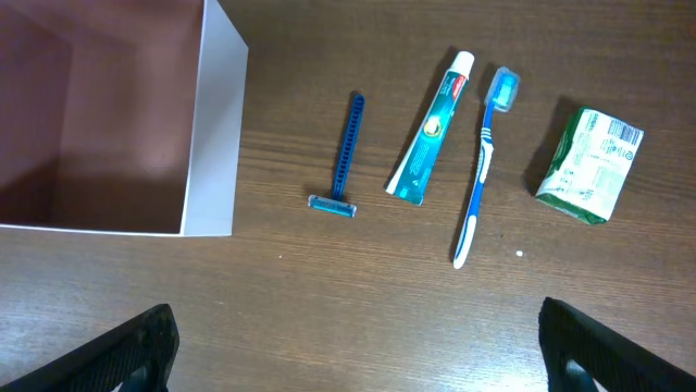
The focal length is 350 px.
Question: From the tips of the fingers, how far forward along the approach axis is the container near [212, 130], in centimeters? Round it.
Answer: around 21 cm

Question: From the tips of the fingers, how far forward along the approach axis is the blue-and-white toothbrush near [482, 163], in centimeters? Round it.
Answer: around 23 cm

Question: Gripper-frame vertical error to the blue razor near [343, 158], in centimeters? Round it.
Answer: down: 4 cm

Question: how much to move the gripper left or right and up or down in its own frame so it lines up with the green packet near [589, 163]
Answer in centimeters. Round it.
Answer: right: 21 cm, then down: 3 cm

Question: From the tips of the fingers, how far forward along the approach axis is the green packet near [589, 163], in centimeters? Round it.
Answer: around 21 cm

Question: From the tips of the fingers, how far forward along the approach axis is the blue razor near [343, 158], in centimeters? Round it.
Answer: around 25 cm

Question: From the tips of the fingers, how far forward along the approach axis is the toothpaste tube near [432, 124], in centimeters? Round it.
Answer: around 25 cm

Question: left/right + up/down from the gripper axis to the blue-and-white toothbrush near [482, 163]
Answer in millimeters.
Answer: right: 124 mm, then down: 37 mm

